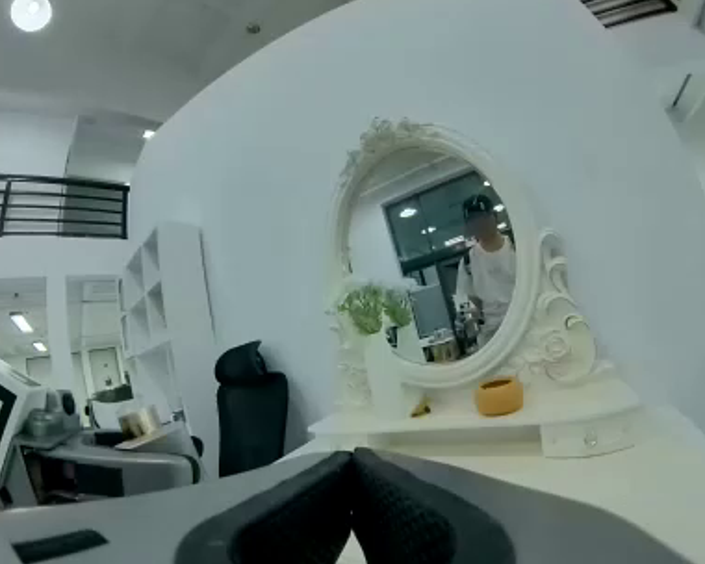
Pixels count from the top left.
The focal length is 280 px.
the spot at (583,453) distance from lens (centimeters) = 33.9
the spot at (564,461) z distance from camera (centimeters) = 35.3
the spot at (564,461) to the spot at (583,171) dist (centimeters) = 57.5
the spot at (455,301) depth from viewpoint (centimeters) = 68.5
depth reading for the spot at (247,101) (centimeters) = 132.5
Distance (the spot at (550,149), the spot at (358,414)) (centimeters) = 80.4
the spot at (583,171)-to-spot at (358,414) depth gap (centimeters) = 22.6
direct distance the spot at (247,101)–the spot at (455,301) (centimeters) = 144.5
